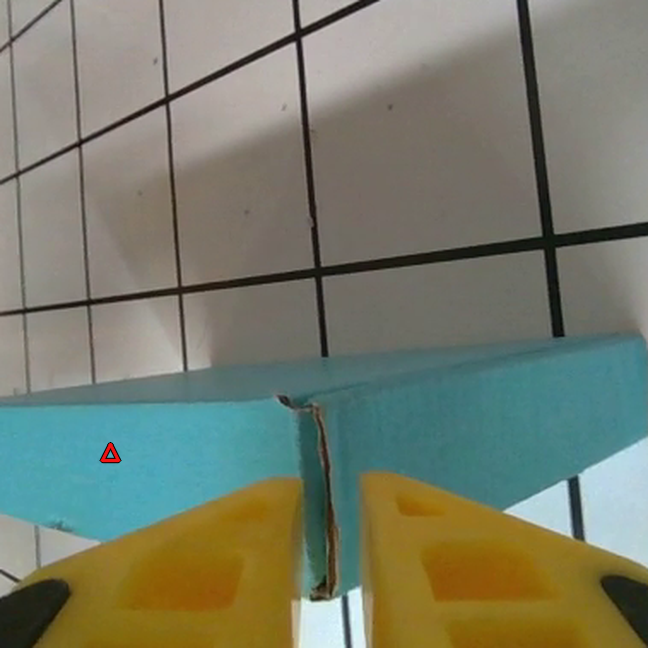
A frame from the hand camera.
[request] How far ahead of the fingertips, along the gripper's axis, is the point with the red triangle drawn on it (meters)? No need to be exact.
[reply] 0.04 m
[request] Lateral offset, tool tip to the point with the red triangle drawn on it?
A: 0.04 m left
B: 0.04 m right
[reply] A
